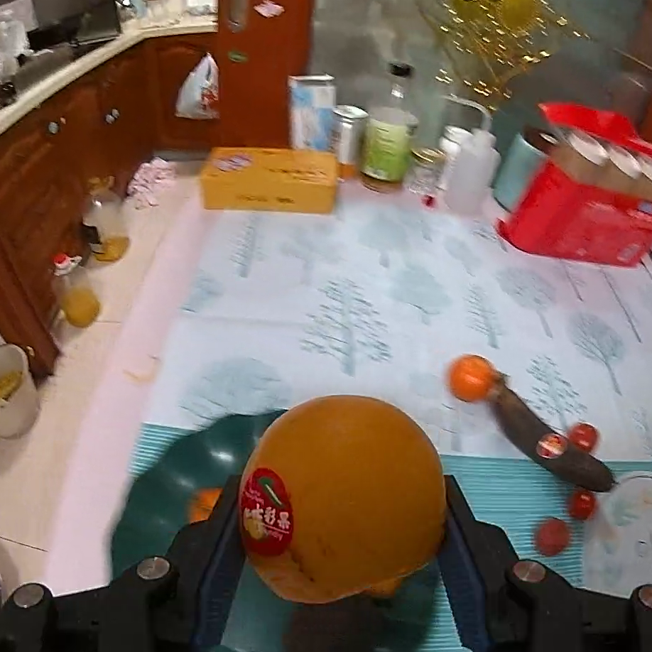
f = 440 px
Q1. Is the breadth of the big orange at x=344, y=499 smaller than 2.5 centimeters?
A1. No

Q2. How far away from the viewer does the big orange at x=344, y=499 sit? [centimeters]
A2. 9 centimeters

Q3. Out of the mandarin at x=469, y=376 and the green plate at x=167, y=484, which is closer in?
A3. The green plate

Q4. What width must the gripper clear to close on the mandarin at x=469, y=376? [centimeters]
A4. 5 centimeters

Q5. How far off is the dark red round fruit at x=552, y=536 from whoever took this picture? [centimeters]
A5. 31 centimeters

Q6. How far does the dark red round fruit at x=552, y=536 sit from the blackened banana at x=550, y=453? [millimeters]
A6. 76 millimeters

